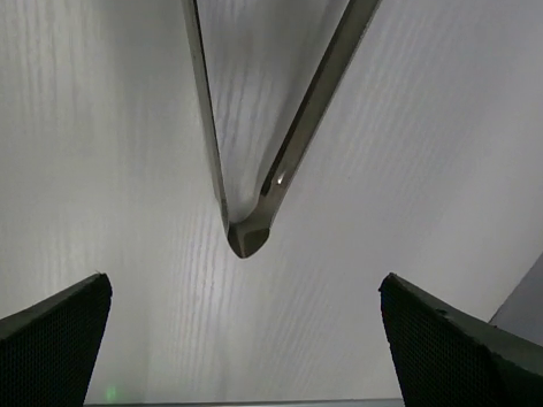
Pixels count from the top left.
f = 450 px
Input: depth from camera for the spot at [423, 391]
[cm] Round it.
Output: Around 11 cm.
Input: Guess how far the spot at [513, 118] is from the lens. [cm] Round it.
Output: Around 21 cm.
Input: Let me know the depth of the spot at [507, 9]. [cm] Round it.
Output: Its depth is about 18 cm.
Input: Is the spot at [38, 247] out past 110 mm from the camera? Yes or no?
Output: yes
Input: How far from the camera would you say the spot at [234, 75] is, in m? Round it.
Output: It's about 0.17 m away.
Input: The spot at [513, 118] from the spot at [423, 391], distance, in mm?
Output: Around 150 mm, point to point.
